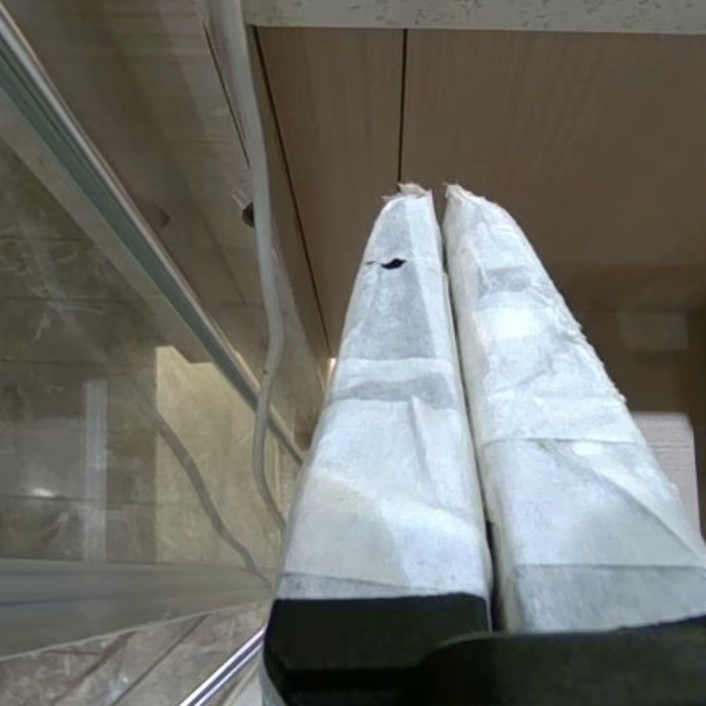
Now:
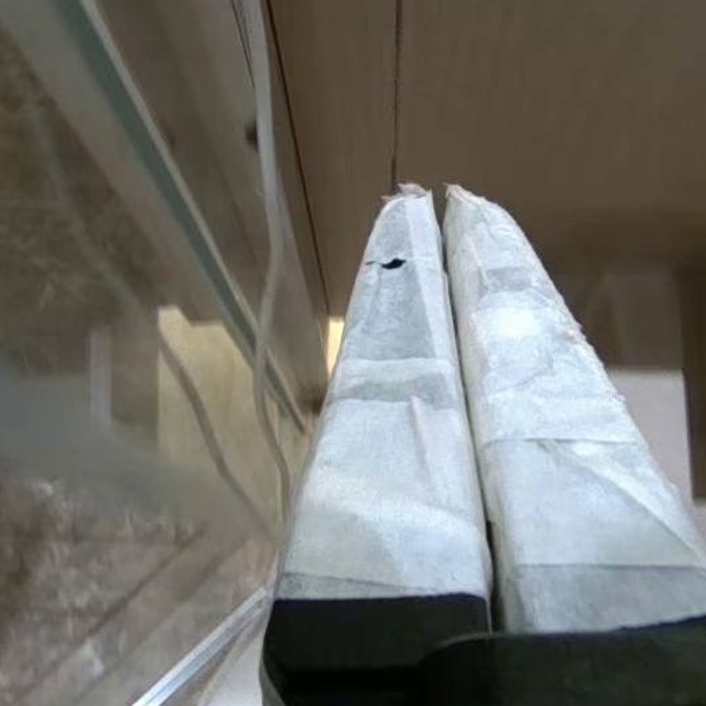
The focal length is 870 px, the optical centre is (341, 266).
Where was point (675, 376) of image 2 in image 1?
[683, 419]
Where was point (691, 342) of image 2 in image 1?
[700, 386]
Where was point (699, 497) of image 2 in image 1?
out of view
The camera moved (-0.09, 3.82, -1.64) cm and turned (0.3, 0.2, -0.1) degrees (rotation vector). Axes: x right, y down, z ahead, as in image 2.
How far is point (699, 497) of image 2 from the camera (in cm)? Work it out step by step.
Match in image 1: out of view, so can't triangulate
Depth by eye ≈ 74.3 cm
